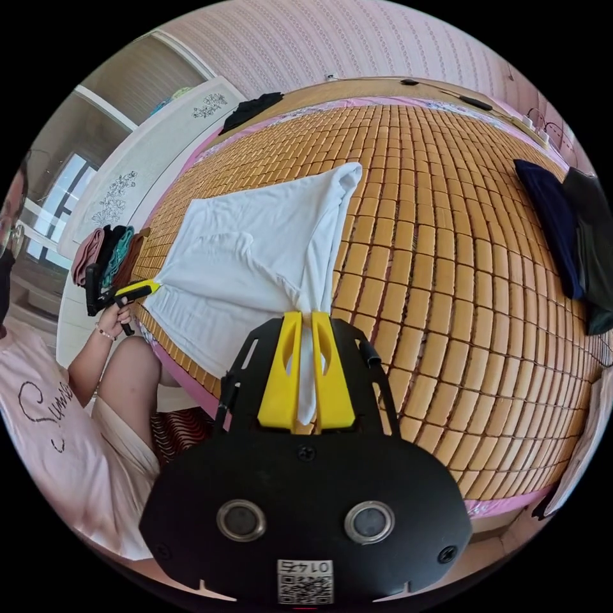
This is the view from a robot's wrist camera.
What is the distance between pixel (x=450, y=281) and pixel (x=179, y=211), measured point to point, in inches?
29.3 in.

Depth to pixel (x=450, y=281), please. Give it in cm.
14.0 cm.

